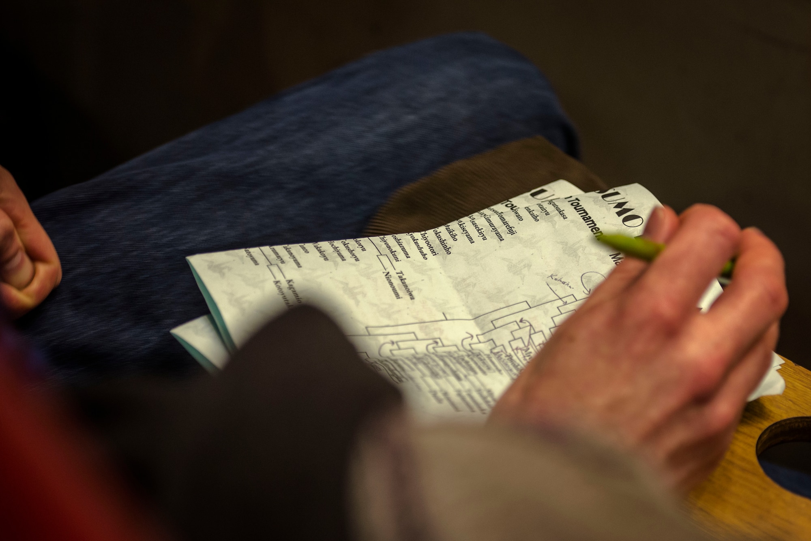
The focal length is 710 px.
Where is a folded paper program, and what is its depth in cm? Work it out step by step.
Position in the image: (434, 292)
Edge pixels: (172, 331), (717, 283)
Size in pixels = √((717 − 172)² + (331 − 283)²) = 547 px
Real size ≈ 29.8 cm
Distance from the camera = focal length × real size ÷ size in pixels = 710 × 29.8 ÷ 547 = 38.7 cm
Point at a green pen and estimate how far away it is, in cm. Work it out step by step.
Position in the image: (650, 251)
Edge pixels: (598, 236), (731, 272)
Size in pixels = √((731 − 598)² + (272 − 236)²) = 138 px
Real size ≈ 6.2 cm
Distance from the camera = focal length × real size ÷ size in pixels = 710 × 6.2 ÷ 138 = 31.9 cm
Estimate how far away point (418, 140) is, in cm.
54.4
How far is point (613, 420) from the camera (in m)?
0.279
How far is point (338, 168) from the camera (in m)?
0.514
